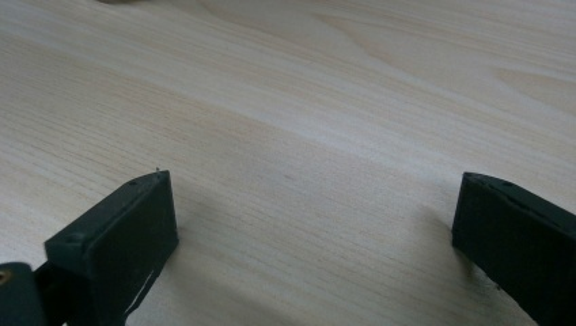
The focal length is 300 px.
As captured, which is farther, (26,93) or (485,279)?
(26,93)

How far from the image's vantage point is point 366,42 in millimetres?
139

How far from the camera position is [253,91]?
125mm

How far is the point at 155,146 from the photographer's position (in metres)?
0.113

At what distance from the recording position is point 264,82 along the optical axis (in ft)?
0.418

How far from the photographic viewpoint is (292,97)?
12.4 centimetres

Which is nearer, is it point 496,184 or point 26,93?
point 496,184

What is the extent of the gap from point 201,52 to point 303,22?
0.052m

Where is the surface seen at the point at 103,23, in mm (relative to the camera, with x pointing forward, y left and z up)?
(145, 90, 69)

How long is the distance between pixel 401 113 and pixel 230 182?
74mm

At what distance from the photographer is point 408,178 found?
0.351 ft

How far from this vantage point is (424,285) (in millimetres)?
90

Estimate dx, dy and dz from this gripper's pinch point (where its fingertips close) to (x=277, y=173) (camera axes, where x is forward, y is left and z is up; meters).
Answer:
(-0.005, 0.012, 0.005)

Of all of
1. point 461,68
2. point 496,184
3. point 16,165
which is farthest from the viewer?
point 461,68

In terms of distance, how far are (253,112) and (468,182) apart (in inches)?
3.12

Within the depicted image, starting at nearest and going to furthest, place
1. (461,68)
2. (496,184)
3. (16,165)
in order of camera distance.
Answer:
(496,184)
(16,165)
(461,68)

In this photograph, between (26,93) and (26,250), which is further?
(26,93)

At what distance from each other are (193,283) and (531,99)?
0.152 meters

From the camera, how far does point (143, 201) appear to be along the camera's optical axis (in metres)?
0.068

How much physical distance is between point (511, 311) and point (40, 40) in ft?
0.712

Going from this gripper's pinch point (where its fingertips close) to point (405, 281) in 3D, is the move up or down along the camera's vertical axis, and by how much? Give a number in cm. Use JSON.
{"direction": "down", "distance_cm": 2.8}

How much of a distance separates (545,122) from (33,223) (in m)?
0.195

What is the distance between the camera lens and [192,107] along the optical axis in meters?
0.121

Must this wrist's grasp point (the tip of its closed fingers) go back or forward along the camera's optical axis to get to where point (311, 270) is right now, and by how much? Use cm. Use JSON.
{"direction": "back", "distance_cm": 2.0}

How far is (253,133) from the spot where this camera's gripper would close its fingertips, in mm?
30

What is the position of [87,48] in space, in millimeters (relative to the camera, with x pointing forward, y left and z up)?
(137, 93, 54)

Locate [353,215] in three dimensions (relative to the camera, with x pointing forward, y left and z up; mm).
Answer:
(101, -23, -18)
